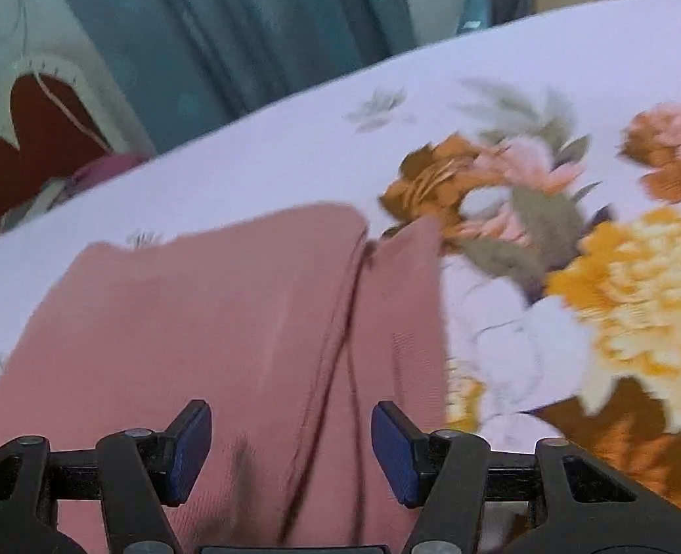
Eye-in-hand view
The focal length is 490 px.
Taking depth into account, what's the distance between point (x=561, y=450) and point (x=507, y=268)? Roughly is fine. Just about 6 in.
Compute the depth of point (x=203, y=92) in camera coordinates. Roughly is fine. Point (x=203, y=92) sits about 49 in away.
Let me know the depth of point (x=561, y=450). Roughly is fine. Depth: 3 in.
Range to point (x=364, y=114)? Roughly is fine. It's about 15 in away.
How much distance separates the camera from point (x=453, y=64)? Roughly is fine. I'd say 16 in.
